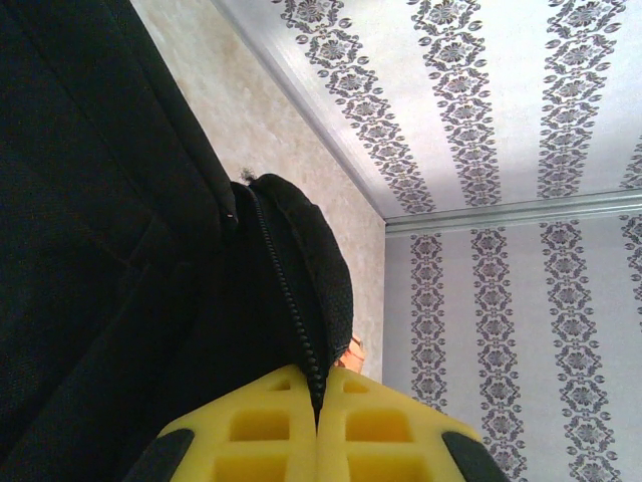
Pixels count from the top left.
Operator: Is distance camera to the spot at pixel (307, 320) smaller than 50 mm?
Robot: no
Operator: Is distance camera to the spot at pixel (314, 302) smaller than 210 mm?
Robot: yes
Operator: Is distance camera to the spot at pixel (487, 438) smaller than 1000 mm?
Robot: yes
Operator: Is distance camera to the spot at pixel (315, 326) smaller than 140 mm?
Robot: yes
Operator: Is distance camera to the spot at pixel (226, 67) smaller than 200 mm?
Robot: no
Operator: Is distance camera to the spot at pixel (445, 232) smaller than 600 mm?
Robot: no
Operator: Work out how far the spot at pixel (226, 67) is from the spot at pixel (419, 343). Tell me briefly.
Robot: It's about 668 mm.
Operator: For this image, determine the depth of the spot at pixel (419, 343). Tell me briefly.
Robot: 840 mm from the camera.
